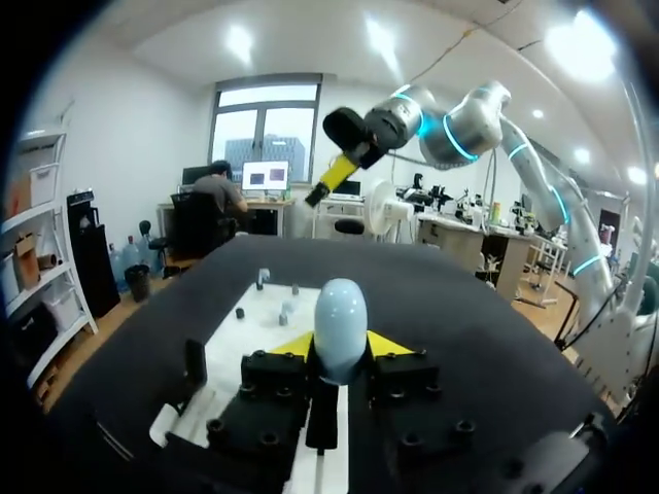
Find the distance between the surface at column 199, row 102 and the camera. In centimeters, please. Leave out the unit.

203.6

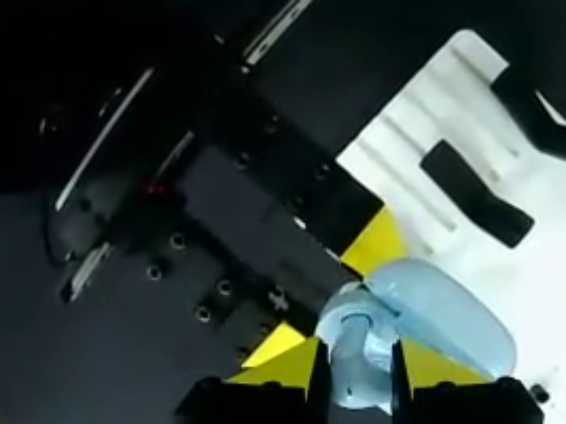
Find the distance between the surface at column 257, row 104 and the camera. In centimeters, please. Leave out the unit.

12.6

